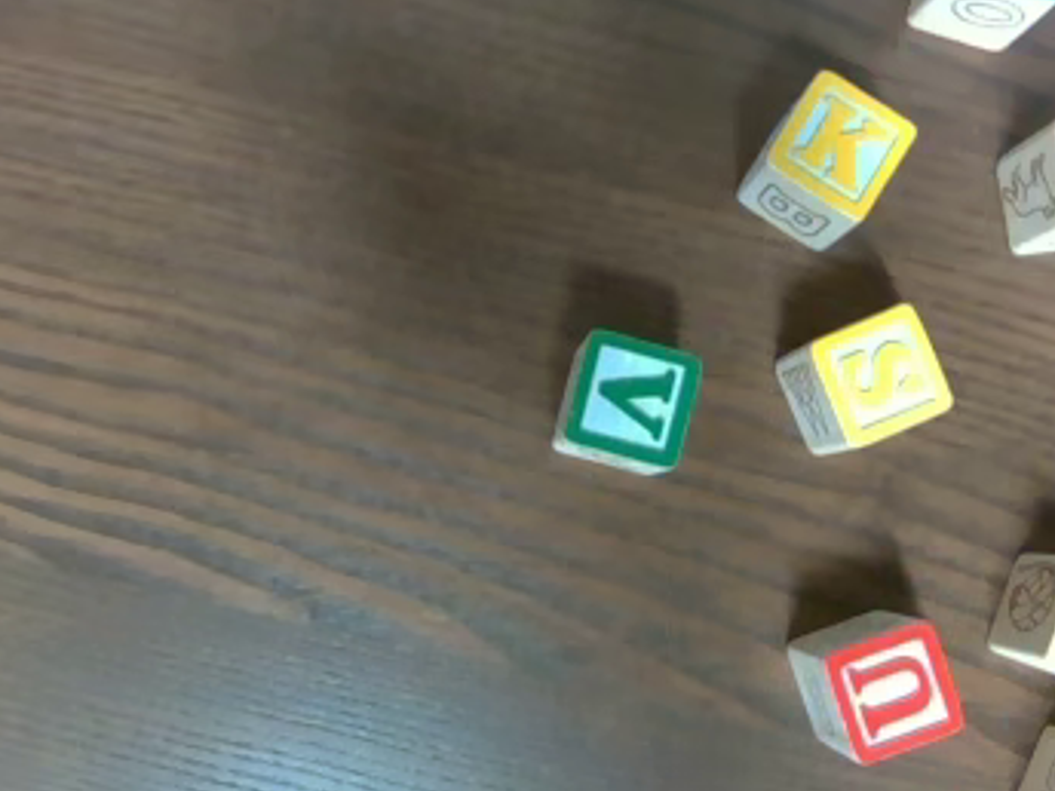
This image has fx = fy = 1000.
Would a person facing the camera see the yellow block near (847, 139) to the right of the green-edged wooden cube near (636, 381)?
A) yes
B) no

B) no

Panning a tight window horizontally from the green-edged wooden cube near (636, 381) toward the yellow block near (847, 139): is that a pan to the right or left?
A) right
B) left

A) right

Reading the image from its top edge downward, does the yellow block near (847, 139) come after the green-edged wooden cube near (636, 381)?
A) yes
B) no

B) no

